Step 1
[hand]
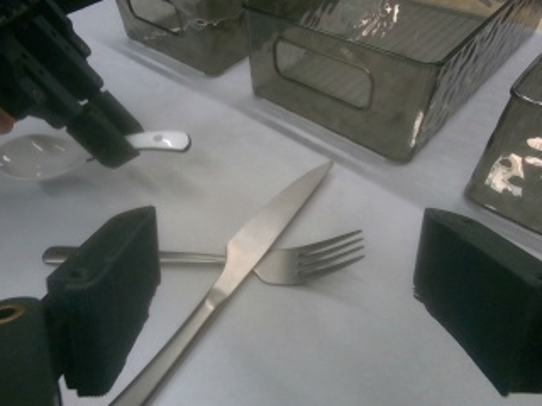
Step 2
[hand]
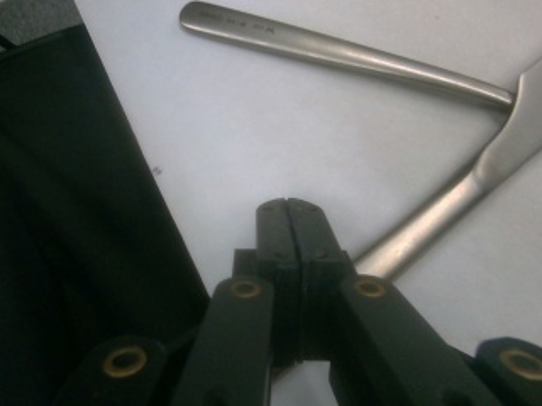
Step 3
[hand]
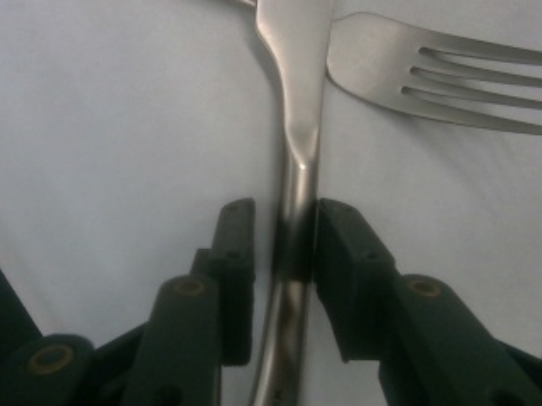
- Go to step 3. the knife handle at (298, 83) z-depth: 4 inches
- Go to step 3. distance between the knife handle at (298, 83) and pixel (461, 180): 2 inches
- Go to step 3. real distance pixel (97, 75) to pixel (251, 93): 2 inches
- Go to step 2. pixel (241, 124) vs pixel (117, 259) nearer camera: pixel (241, 124)
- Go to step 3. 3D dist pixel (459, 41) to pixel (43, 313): 6 inches
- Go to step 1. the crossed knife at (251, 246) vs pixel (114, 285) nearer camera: pixel (114, 285)
